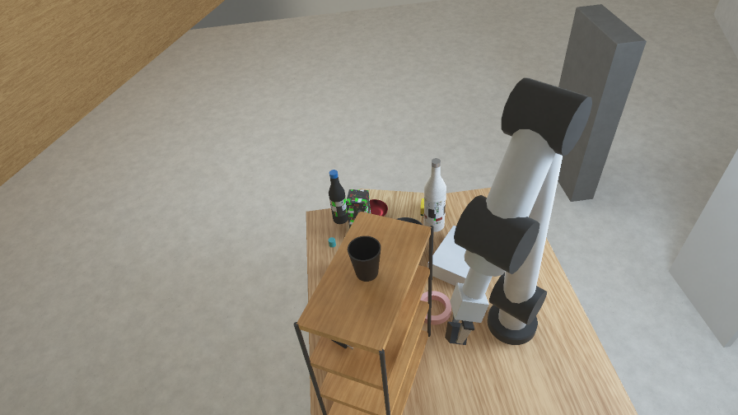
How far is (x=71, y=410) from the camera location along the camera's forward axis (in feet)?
7.70

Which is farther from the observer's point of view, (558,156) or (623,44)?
(623,44)

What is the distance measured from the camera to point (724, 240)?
223.6 cm

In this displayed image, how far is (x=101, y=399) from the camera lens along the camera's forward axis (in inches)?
93.46

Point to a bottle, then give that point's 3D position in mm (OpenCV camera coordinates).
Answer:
(435, 198), at (227, -32, 1654)

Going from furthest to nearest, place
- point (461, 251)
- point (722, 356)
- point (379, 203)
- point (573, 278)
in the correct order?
point (573, 278) > point (722, 356) > point (379, 203) > point (461, 251)

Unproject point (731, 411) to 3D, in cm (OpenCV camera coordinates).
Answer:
(159.4, 89.5, 212.1)

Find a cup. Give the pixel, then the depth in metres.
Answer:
(365, 252), 1.047 metres

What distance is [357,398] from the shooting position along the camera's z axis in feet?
3.82

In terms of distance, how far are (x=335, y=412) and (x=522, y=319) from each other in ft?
1.86

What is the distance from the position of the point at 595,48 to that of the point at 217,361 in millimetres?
2585

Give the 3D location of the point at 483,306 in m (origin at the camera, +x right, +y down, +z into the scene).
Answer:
(0.231, 0.201, 0.977)

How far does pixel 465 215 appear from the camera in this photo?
0.90 metres

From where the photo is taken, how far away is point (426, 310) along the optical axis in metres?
1.33

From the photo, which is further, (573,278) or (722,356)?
(573,278)

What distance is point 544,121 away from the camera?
2.739 feet

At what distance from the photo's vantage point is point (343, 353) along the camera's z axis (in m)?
1.09

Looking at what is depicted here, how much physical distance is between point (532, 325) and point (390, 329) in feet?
2.16

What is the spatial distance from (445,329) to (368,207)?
0.48 metres
